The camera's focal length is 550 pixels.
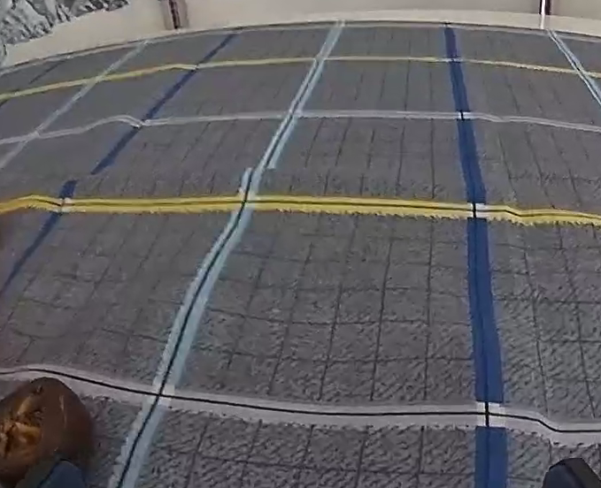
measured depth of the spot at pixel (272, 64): 42 cm.
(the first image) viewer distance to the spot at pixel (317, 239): 23 cm.
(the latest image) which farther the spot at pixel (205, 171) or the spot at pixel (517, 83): The spot at pixel (517, 83).
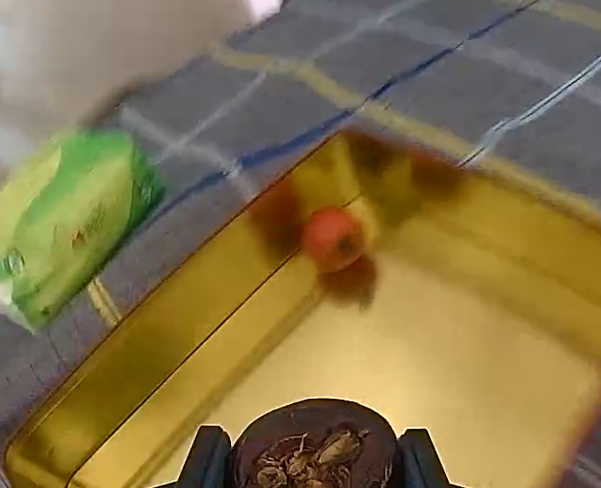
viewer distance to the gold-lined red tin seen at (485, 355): 22 cm.
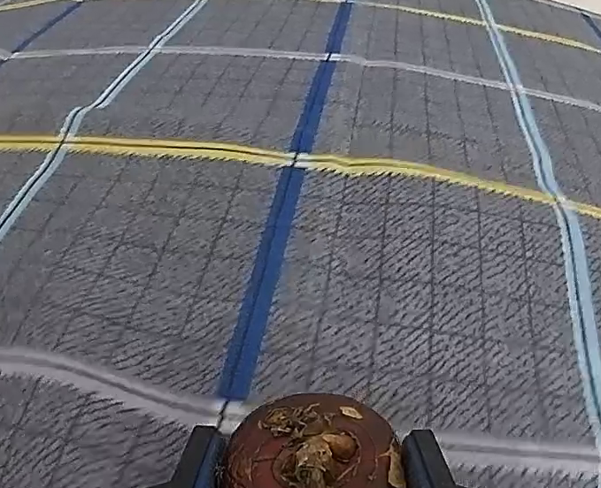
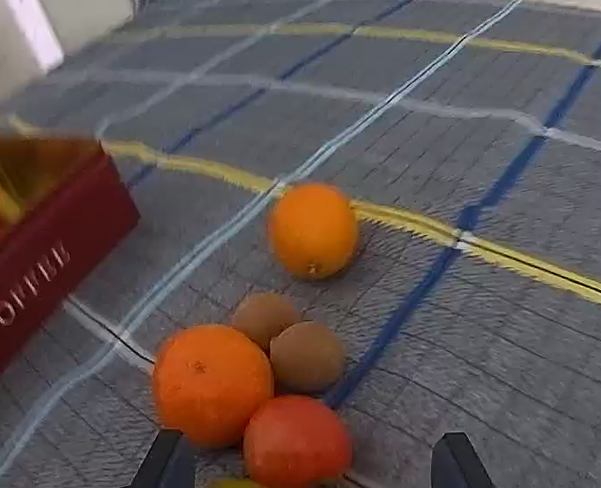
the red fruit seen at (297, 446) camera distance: 14 cm.
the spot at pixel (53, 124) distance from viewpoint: 48 cm.
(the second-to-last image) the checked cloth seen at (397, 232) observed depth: 18 cm.
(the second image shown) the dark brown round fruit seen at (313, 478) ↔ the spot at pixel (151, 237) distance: 23 cm.
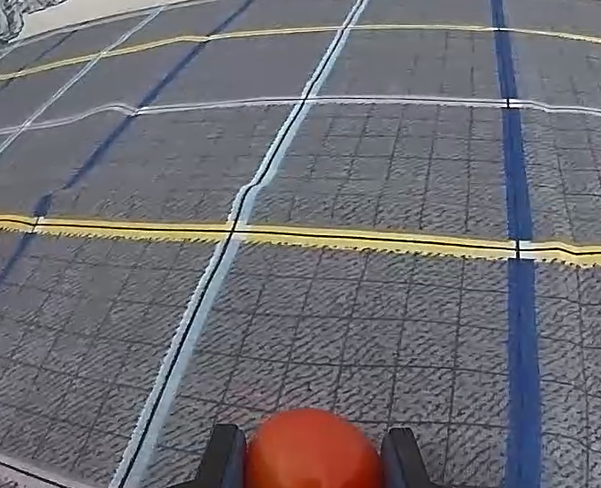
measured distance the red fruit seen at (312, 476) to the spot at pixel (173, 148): 20 cm.
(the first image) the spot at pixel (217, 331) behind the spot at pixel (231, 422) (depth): 3 cm.
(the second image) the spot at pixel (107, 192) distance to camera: 33 cm.
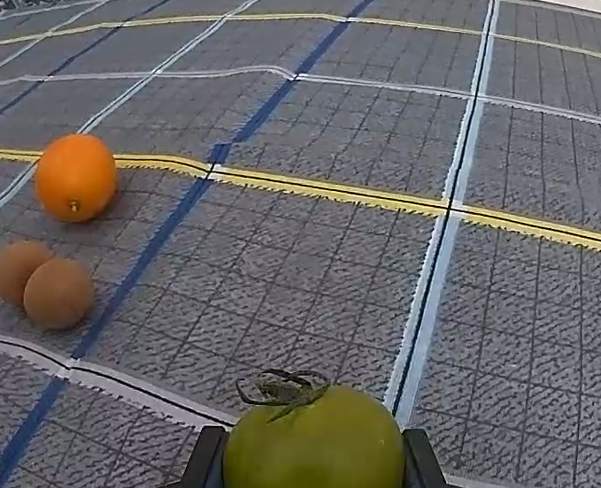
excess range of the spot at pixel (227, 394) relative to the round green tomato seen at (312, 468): 6 cm.
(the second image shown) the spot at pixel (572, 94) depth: 33 cm.
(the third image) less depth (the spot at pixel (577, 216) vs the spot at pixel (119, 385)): The spot at pixel (119, 385).
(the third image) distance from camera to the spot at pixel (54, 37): 33 cm.
